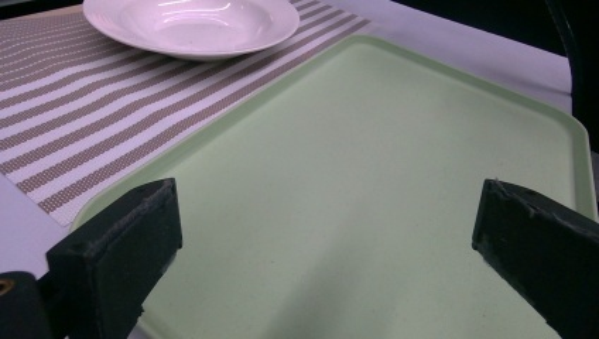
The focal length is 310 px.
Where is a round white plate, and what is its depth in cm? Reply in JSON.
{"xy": [197, 30], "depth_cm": 34.4}
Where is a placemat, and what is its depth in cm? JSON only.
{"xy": [105, 100], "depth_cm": 25.0}
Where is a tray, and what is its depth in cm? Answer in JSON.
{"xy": [329, 178], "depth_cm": 22.3}
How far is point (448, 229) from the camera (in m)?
0.207
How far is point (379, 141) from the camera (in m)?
0.259
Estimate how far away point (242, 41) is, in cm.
33.8
